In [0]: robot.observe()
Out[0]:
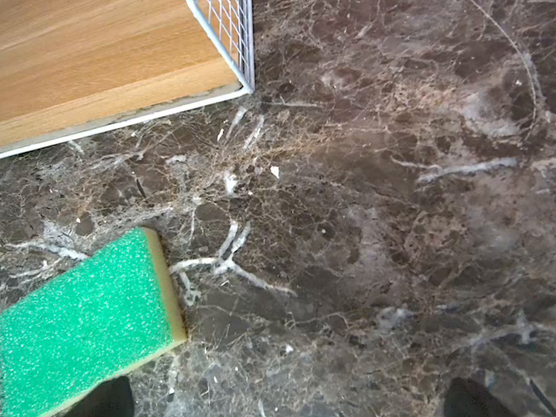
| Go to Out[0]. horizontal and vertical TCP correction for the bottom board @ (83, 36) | left 16.3 centimetres, up 7.2 centimetres |
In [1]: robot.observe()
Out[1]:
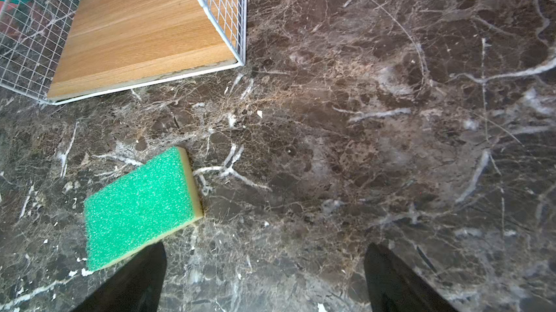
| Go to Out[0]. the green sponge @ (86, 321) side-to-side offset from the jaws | left 11.6 centimetres |
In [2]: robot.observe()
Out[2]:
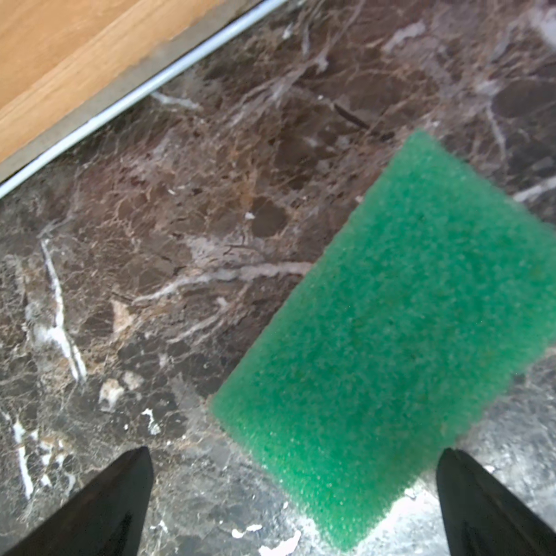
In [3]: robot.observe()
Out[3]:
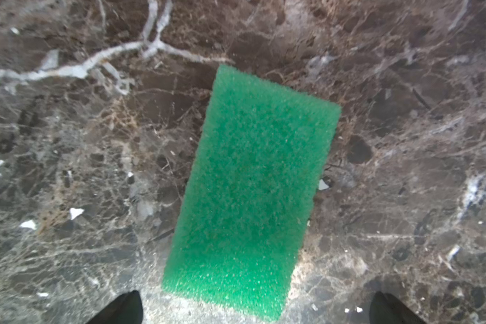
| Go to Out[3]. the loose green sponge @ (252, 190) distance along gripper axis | 3.7 centimetres |
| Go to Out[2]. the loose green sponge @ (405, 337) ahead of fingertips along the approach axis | 2.1 centimetres |
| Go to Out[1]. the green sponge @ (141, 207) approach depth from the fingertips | 9.6 centimetres |
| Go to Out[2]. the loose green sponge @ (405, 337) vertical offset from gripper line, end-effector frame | up 2.9 centimetres |
